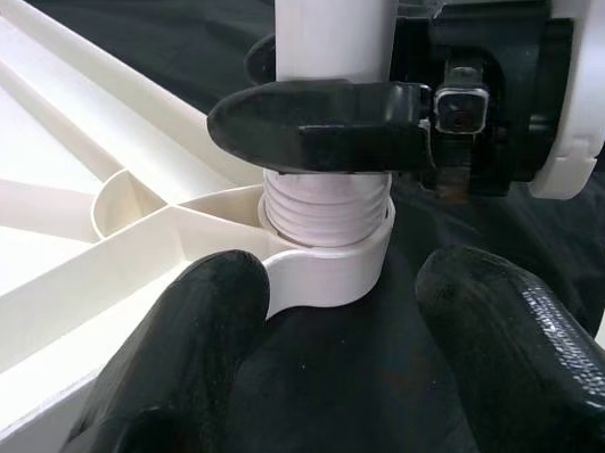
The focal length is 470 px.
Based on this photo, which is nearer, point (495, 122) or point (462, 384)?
point (462, 384)

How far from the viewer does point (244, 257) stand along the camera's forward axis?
0.10 meters

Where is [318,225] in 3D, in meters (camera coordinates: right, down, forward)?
(0.005, 0.000, 0.134)

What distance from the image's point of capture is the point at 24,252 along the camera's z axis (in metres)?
0.18

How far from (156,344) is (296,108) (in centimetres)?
6.4

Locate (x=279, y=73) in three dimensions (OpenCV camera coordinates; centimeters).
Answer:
(-0.6, -3.9, 11.9)

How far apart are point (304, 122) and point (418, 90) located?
0.03 m

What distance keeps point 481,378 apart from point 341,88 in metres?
0.07

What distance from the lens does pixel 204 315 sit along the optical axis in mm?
69

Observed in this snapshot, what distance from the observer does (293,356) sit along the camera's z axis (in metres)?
0.16

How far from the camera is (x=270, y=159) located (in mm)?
114

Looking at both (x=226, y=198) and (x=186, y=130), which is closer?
(x=226, y=198)

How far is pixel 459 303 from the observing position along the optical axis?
0.267ft

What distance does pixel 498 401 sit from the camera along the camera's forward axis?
0.07m

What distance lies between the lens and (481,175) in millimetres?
122

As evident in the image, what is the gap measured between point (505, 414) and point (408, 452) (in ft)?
0.26

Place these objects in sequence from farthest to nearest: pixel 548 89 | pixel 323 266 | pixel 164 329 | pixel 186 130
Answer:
pixel 186 130 → pixel 323 266 → pixel 548 89 → pixel 164 329

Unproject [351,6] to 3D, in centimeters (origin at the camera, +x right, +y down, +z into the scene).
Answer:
(1.1, -4.8, 10.2)

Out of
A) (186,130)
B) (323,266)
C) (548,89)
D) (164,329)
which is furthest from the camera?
(186,130)

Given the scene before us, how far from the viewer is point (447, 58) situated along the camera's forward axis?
114 mm

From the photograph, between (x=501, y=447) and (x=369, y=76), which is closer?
(x=501, y=447)

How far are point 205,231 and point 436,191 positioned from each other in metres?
0.07

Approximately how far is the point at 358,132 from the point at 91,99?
0.22m
